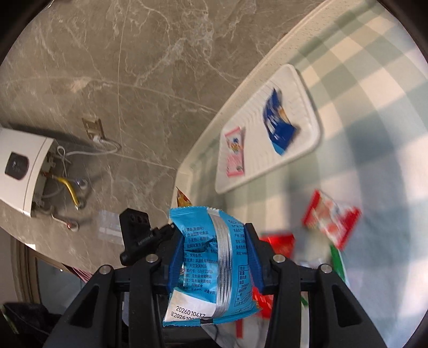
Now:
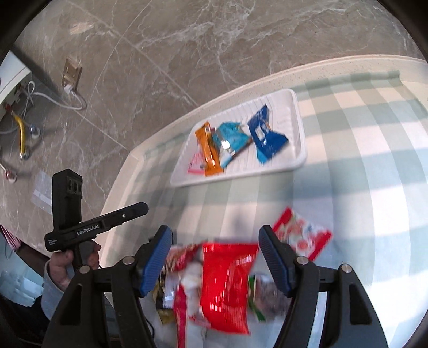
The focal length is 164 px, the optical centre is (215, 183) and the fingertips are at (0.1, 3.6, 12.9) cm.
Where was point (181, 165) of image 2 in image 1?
[220, 171]
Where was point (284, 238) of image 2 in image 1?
[316, 224]
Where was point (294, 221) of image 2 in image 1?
[322, 204]
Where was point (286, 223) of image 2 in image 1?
[316, 207]
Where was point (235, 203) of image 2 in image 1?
[272, 196]
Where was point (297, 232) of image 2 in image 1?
[325, 215]
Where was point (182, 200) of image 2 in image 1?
[231, 204]
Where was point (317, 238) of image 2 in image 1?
[346, 218]
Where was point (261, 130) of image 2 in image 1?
[270, 123]
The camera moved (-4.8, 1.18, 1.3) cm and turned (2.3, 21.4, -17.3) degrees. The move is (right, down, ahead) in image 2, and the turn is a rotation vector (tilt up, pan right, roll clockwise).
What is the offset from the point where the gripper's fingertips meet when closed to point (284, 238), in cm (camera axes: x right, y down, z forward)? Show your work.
Same point in image 1: (316, 224)
Lens distortion: too large to triangulate
Depth ≈ 16.9 cm
Right of the camera ≈ 8.0 cm
Down from the camera ≈ 6.3 cm
From the fingertips = (right, down, depth) − fingertips = (8.0, 6.3, 16.9) − (0.1, 3.6, 12.9) = (7.9, 2.7, 4.0) cm
Would the fingertips close on that exact spot? no
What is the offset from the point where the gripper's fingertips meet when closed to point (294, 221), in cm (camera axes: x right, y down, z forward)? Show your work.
Same point in image 1: (322, 204)
Lens distortion: too large to triangulate
Depth ≈ 17.2 cm
Right of the camera ≈ 9.3 cm
Down from the camera ≈ 4.4 cm
From the fingertips = (right, down, depth) − fingertips = (9.3, 4.4, 17.2) − (0.1, 3.6, 12.9) = (9.2, 0.8, 4.3) cm
Would the fingertips close on that exact spot? no
